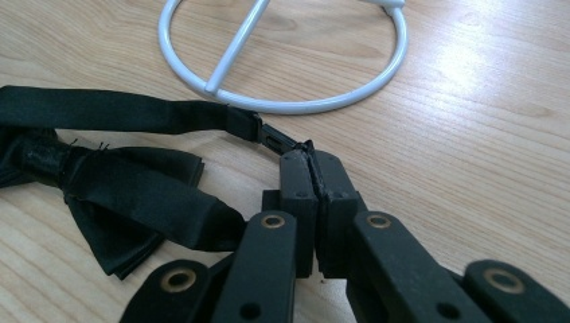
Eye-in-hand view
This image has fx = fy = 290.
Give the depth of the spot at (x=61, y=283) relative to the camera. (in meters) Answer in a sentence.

From where the picture was taken, the spot at (x=61, y=283) is about 0.095 meters away.

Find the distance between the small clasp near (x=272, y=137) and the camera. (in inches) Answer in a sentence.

Relative to the camera, the small clasp near (x=272, y=137) sits at a depth of 4.1 inches.

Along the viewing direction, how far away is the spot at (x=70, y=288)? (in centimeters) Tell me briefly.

The spot at (x=70, y=288) sits 9.4 centimeters from the camera.

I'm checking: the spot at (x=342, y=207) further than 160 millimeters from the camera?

no

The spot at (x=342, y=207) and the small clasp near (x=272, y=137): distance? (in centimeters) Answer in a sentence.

The small clasp near (x=272, y=137) lies at a distance from the spot at (x=342, y=207) of about 4.1 centimeters.

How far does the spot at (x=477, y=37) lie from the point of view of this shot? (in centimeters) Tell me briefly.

The spot at (x=477, y=37) is at a depth of 16.6 centimeters.

